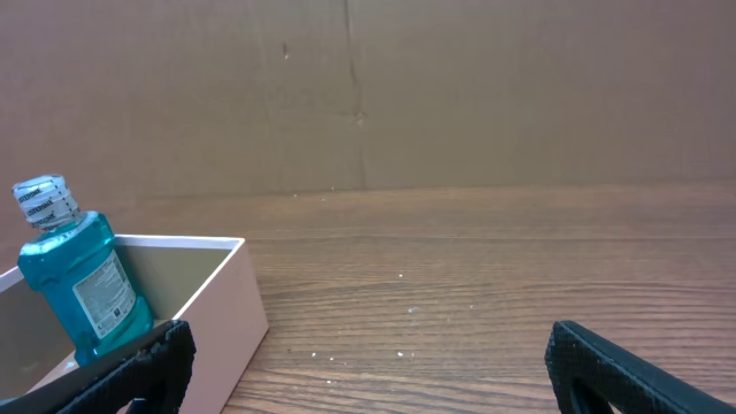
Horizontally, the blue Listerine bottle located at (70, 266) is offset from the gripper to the left.
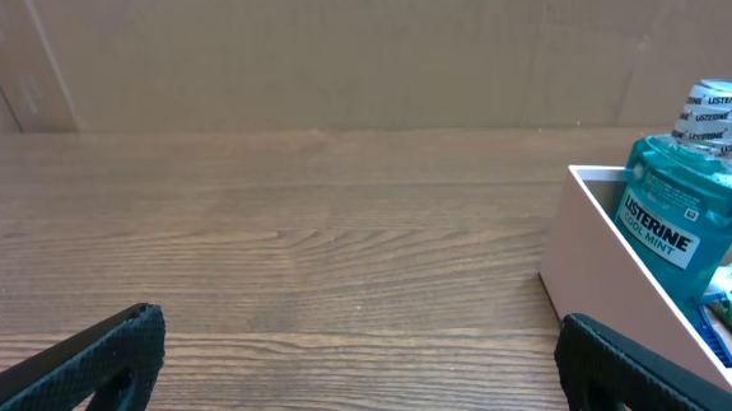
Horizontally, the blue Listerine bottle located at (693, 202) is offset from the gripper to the right.
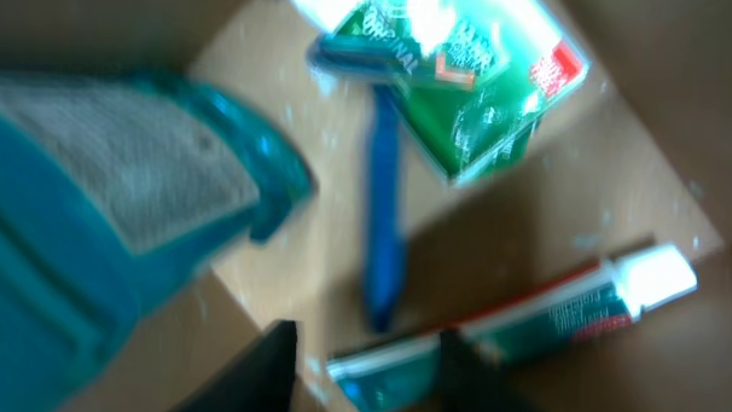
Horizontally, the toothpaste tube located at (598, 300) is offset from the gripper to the right.
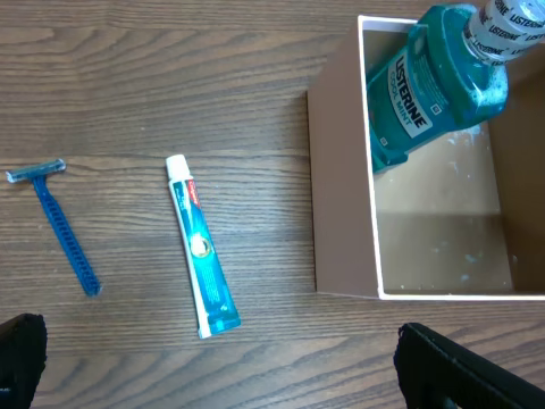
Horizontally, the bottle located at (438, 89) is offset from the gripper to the right.
